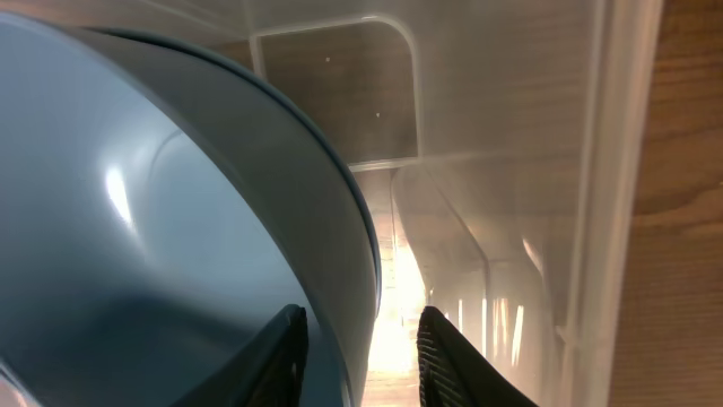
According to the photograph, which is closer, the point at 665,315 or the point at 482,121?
the point at 482,121

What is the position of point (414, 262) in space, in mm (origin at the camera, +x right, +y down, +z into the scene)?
(31, 34, 207)

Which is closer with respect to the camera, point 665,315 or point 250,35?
point 250,35

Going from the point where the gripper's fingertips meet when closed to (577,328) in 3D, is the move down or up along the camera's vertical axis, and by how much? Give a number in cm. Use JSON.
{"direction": "down", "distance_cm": 4.0}

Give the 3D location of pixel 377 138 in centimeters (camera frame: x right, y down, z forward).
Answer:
(1.0, -3.2, 18.6)

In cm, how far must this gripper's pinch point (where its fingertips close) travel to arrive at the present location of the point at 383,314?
12.8

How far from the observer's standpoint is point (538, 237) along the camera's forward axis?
199 mm

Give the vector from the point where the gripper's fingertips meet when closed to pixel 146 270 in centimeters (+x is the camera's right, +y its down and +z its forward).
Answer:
(-9.1, -0.5, 6.2)

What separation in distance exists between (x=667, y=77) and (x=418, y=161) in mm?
121

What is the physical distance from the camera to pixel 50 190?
13.9 centimetres

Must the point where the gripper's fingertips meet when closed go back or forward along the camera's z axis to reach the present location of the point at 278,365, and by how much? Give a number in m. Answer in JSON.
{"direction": "back", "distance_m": 0.018}

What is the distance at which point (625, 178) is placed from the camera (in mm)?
186

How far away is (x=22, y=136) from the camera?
12.6cm

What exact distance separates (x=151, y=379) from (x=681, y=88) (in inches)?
10.55

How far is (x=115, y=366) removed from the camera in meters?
0.147

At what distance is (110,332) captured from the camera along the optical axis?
15.2 centimetres

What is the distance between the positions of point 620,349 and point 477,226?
121 mm

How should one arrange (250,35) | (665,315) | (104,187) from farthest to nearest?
(665,315) → (250,35) → (104,187)

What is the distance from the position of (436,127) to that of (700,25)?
0.123m

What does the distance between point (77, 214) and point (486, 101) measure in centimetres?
18.6

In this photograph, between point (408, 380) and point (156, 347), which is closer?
point (156, 347)

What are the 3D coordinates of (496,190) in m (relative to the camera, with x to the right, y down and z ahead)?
(0.072, -0.006, 0.192)

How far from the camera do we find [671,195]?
187 mm

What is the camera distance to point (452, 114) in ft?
0.594

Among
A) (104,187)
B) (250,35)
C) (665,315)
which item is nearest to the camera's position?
(104,187)

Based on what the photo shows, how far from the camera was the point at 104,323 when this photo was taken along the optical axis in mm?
152

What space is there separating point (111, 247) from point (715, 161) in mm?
285
